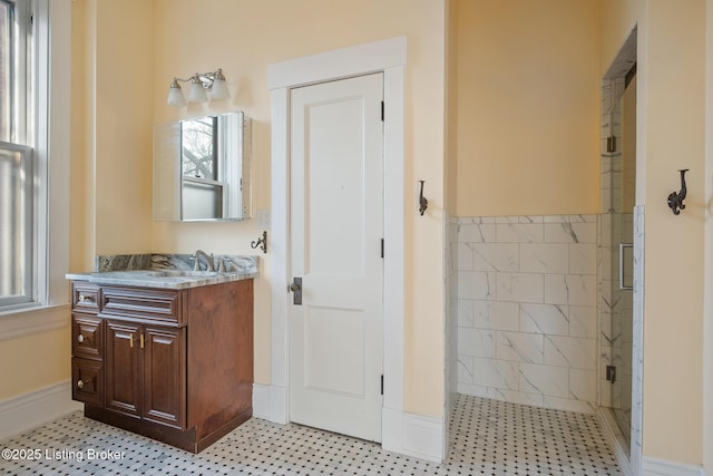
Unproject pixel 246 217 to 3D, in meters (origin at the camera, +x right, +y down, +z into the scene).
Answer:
(-0.71, -0.13, 2.38)

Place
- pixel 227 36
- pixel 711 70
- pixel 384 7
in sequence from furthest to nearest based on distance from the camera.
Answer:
pixel 227 36 > pixel 384 7 > pixel 711 70

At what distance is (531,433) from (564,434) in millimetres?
188

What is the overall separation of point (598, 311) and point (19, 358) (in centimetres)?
367

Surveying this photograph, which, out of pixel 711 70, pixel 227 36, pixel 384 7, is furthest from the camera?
pixel 227 36

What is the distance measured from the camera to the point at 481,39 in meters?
2.73

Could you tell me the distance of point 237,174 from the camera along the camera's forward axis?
2389 millimetres

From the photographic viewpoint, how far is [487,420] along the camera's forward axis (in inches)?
93.6

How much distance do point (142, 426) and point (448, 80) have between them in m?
2.67

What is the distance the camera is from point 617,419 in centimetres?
219

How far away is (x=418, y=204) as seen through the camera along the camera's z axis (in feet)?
6.57

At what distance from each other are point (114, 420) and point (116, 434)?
0.36 ft

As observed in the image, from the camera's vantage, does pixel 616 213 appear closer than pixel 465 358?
Yes

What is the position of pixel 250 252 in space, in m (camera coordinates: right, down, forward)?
(-0.71, 0.10, 2.46)

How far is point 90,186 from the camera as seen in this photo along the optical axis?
256cm

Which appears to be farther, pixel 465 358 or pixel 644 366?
pixel 465 358

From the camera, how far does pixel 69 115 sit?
249cm

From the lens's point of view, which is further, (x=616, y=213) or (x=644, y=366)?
(x=616, y=213)

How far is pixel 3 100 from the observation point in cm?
229

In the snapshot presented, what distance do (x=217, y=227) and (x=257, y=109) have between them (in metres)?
0.85

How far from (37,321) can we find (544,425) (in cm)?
326

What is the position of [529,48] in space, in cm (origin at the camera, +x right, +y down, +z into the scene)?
(122, -134, 261)

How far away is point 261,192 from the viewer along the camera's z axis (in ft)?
7.94
